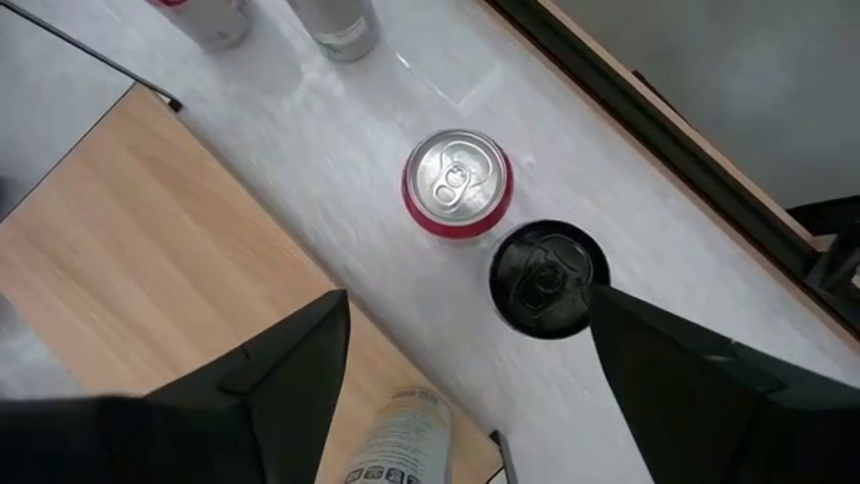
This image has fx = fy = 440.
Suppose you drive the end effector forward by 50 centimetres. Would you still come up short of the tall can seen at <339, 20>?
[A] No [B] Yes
[A]
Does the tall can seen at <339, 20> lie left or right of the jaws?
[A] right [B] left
[B]
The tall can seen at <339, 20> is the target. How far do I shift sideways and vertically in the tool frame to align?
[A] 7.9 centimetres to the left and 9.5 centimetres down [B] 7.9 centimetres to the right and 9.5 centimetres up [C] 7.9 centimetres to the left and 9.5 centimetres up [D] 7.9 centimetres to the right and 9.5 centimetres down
[C]
